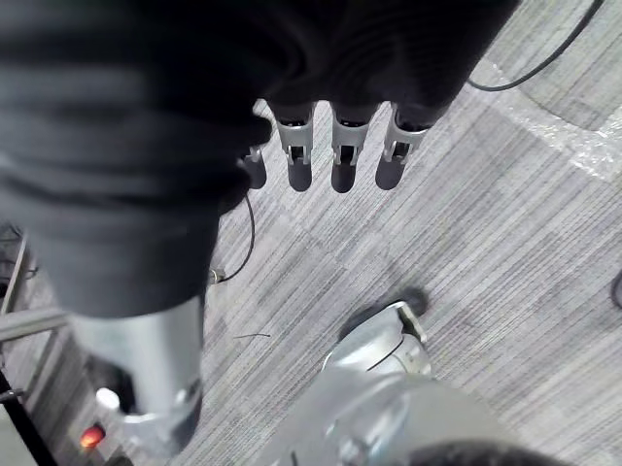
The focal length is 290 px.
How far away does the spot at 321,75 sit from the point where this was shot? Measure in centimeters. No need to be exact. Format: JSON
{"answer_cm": 7}
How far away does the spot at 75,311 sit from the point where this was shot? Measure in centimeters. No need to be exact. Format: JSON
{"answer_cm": 6}
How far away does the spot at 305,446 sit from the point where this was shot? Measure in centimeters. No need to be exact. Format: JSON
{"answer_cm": 22}
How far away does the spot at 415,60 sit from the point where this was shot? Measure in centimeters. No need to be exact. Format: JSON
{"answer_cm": 7}
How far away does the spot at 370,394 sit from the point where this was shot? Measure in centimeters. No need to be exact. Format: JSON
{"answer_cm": 22}
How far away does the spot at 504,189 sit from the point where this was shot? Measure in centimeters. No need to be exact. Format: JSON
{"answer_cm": 51}
